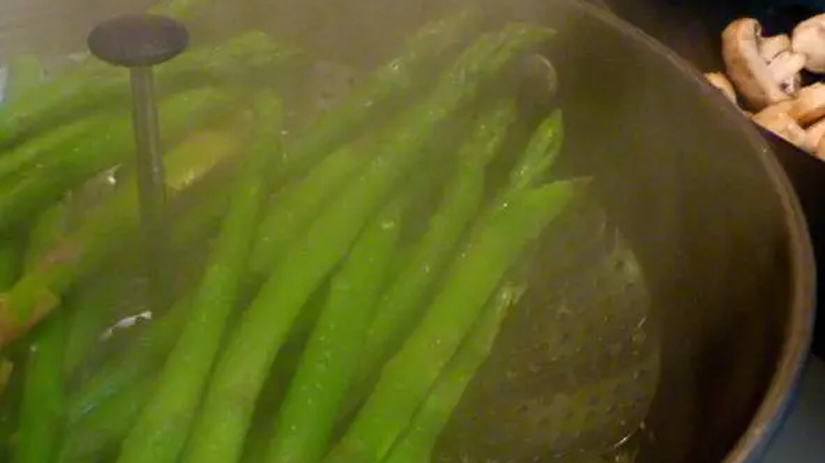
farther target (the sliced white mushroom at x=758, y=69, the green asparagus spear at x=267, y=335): The sliced white mushroom
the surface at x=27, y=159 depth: 459 millimetres
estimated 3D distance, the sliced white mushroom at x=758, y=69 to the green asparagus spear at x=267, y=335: 198 millimetres
